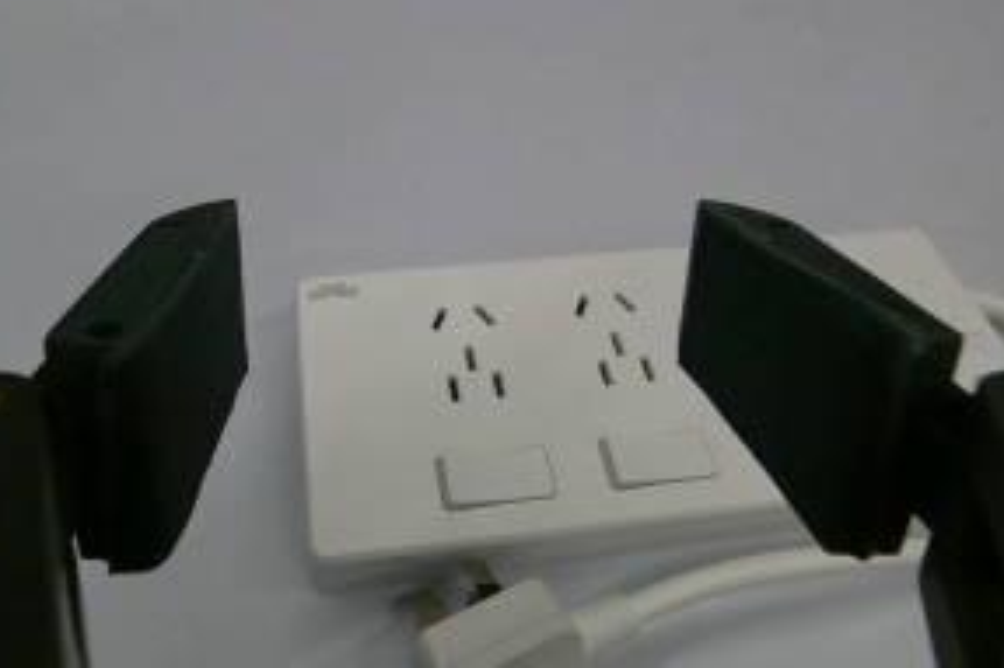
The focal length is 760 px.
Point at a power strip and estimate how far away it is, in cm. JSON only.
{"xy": [515, 438], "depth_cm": 20.5}
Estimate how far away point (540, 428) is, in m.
0.21
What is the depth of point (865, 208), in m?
0.29
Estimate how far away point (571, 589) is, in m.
0.20
